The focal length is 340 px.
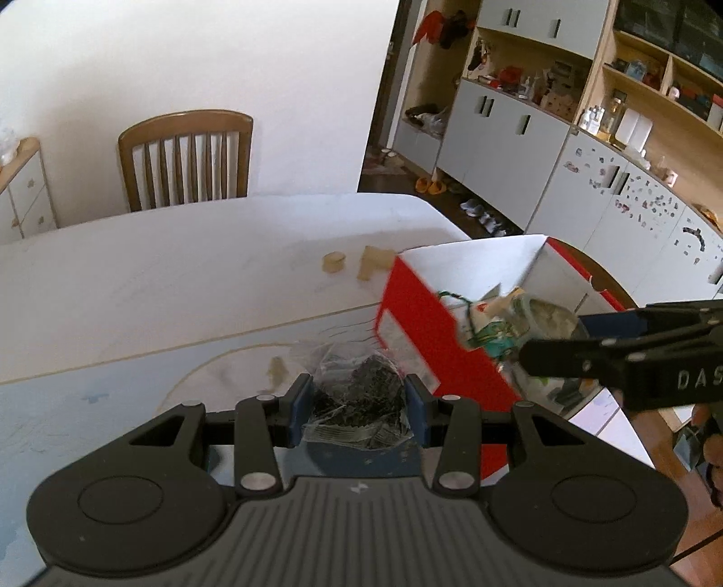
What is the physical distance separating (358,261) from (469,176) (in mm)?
2158

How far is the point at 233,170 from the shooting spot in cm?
107.3

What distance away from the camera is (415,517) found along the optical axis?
5.0cm

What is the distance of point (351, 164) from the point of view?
1.36 m

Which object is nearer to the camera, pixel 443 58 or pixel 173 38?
pixel 173 38

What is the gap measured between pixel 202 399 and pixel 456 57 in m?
3.19

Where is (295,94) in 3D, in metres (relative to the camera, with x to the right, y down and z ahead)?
(-0.223, -0.740, 1.027)

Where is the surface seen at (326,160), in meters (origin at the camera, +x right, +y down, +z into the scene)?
(-0.132, -0.575, 1.290)

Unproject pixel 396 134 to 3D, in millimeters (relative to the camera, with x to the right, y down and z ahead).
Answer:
(358, -1555, 2856)

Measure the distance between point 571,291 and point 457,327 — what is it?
270 millimetres

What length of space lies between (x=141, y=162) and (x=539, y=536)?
121.7cm

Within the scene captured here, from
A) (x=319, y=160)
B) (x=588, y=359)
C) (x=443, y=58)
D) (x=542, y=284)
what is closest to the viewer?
(x=588, y=359)

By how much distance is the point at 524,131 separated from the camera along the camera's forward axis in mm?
1761

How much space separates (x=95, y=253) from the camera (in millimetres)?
380

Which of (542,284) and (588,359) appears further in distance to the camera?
(542,284)

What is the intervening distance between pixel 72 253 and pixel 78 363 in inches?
8.52

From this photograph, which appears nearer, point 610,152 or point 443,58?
point 610,152

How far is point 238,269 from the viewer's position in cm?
41.5

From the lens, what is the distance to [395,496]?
56mm

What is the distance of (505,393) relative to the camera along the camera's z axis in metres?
0.22

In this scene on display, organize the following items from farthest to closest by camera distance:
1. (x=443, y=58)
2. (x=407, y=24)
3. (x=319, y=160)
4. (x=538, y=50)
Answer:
(x=443, y=58) → (x=407, y=24) → (x=538, y=50) → (x=319, y=160)

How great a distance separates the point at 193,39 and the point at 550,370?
118.7cm

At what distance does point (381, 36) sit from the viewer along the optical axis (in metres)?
0.98
